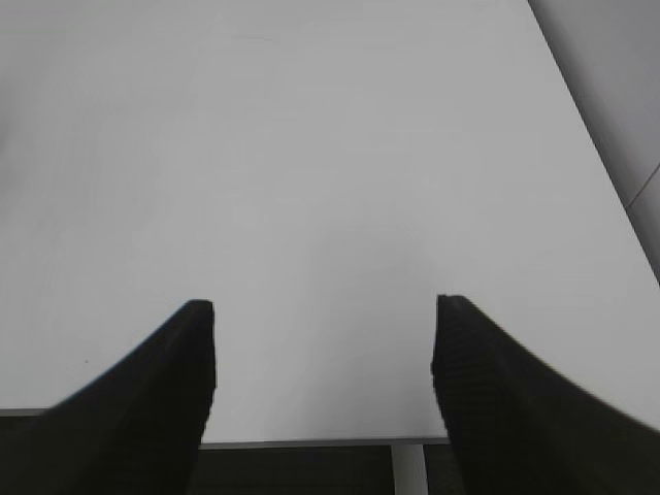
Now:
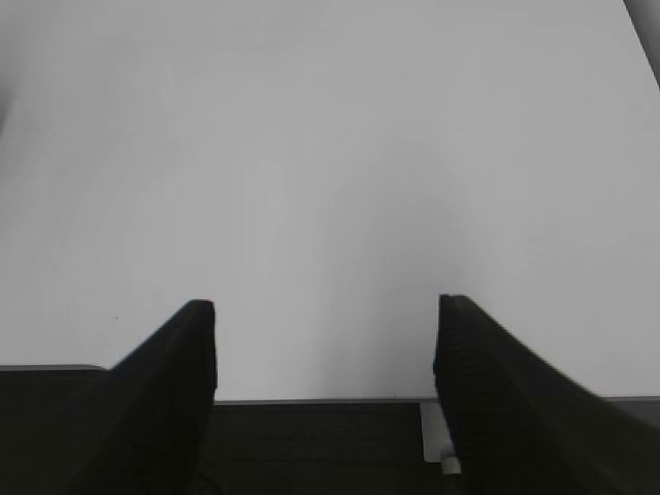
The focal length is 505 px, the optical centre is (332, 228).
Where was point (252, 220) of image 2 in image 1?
[214, 263]
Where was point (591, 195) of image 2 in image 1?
[533, 244]
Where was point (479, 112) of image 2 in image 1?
[430, 169]
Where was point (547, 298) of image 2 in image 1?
hidden
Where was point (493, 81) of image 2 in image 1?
[443, 142]
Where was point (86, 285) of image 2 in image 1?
[42, 326]
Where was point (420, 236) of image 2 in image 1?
[377, 280]
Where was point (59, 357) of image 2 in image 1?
[9, 399]
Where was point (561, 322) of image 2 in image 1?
hidden
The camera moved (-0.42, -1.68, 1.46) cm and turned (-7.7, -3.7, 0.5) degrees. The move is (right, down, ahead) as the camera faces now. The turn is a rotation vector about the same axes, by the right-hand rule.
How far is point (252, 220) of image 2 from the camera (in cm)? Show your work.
In image 1: (214, 263)
Lens distortion: small
Corrected for the turn = (214, 263) rotated by (7.7, 3.7, -0.5) degrees = (248, 196)
Parallax in y = 196 - 220 = -24 px
Pixels from centre = 196 - 228 = -32 px
Depth = (focal length * move down - pixels from centre * move ahead) / parallax = (505 * (-1.68) - (-32) * 1.46) / (-24) = (-848.4 - (-46.72)) / (-24) = -801.68 / (-24) = 33.4 cm
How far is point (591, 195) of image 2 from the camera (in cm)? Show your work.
In image 1: (533, 244)
Lens distortion: small
Corrected for the turn = (533, 244) rotated by (7.7, 3.7, -0.5) degrees = (573, 173)
Parallax in y = 173 - 195 = -22 px
Pixels from centre = 173 - 228 = -55 px
Depth = (focal length * move down - pixels from centre * move ahead) / parallax = (505 * (-1.68) - (-55) * 1.46) / (-22) = (-848.4 - (-80.3)) / (-22) = -768.1 / (-22) = 34.9 cm
